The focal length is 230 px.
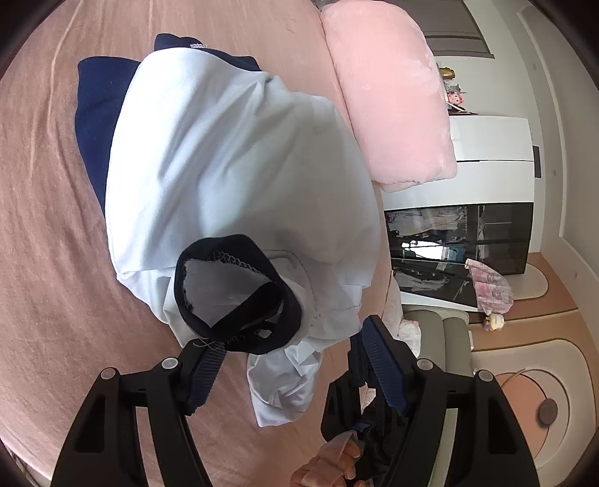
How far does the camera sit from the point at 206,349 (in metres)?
0.08

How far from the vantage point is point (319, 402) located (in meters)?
0.35

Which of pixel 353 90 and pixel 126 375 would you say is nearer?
pixel 126 375

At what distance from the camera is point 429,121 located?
0.56 m

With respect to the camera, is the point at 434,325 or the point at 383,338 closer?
the point at 383,338

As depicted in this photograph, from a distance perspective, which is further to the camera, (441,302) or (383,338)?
(441,302)

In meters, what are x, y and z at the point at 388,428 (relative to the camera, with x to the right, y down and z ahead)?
(0.077, 0.141, 0.144)

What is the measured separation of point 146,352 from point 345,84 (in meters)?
0.80

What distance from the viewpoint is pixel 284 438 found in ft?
0.80

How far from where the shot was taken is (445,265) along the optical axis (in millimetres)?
1830

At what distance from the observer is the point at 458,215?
62.17 inches

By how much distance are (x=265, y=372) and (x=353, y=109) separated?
29.16 inches

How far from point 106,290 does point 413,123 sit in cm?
79.2

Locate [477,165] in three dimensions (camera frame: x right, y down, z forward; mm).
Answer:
(1418, -725, 1285)

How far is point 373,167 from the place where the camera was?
0.69 meters

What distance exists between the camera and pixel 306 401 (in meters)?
0.21

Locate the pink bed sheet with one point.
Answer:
(45,244)

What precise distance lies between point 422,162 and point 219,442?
80.3 cm
